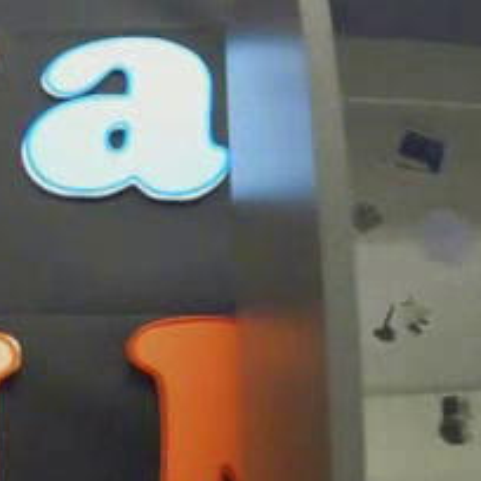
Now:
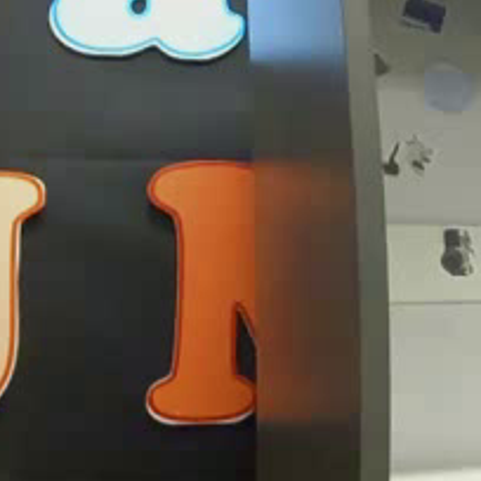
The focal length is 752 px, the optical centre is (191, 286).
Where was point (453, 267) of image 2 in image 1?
[451, 436]
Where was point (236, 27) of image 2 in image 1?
[219, 161]
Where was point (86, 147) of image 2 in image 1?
[62, 300]
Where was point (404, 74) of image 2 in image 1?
[398, 224]
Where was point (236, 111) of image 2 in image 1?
[219, 257]
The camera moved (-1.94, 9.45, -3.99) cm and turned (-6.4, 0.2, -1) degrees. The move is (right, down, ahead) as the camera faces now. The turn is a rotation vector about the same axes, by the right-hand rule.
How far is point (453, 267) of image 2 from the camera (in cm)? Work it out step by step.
Same point in image 1: (451, 436)
Lens distortion: too large to triangulate
Estimated depth ~ 62.5 cm
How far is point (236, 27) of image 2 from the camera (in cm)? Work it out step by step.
Same point in image 1: (219, 161)
Lens distortion: too large to triangulate
Estimated depth ~ 80.8 cm
